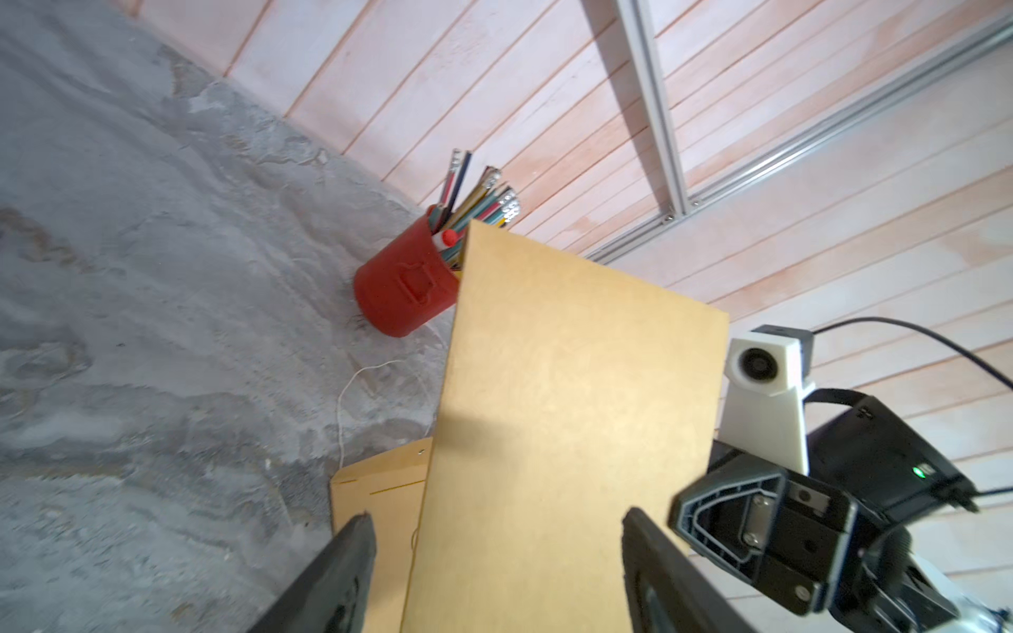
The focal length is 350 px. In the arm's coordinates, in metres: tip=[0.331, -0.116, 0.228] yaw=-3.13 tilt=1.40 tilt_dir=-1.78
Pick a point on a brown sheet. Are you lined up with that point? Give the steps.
Brown sheet: at (575, 410)
Going straight down, the gripper lands at: (181, 626)
Gap right in the picture ≈ 0.042 m
Gap up in the picture ≈ 0.054 m
Picture right, in the arm's axes = (cos(yaw), sin(yaw)) = (cos(-3.13), sin(-3.13)) = (-1.000, -0.012)
Picture up, in the arm's axes = (-sin(yaw), cos(yaw)) = (0.012, -1.000)
Move = gap right * picture right + gap up * picture up = 0.042 * (-1.000, -0.012) + 0.054 * (0.012, -1.000) = (-0.041, -0.055) m
Target = tip + move = (0.331, -0.116) + (-0.041, -0.055) = (0.290, -0.171) m
Length of the move = sqrt((-0.041)^2 + (-0.055)^2) = 0.069 m
Lined up (within 0.02 m)? 0.069 >= 0.02, so no
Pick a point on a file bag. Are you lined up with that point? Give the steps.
File bag: at (378, 494)
Going straight down, the gripper lands at: (181, 626)
Gap right in the picture ≈ 0.096 m
Gap up in the picture ≈ 0.097 m
Picture right, in the arm's axes = (cos(yaw), sin(yaw)) = (cos(-3.13), sin(-3.13)) = (-1.000, -0.012)
Picture up, in the arm's axes = (-sin(yaw), cos(yaw)) = (0.012, -1.000)
Move = gap right * picture right + gap up * picture up = 0.096 * (-1.000, -0.012) + 0.097 * (0.012, -1.000) = (-0.095, -0.098) m
Target = tip + move = (0.331, -0.116) + (-0.095, -0.098) = (0.236, -0.214) m
Length of the move = sqrt((-0.095)^2 + (-0.098)^2) = 0.136 m
Lined up (within 0.02 m)? 0.136 >= 0.02, so no
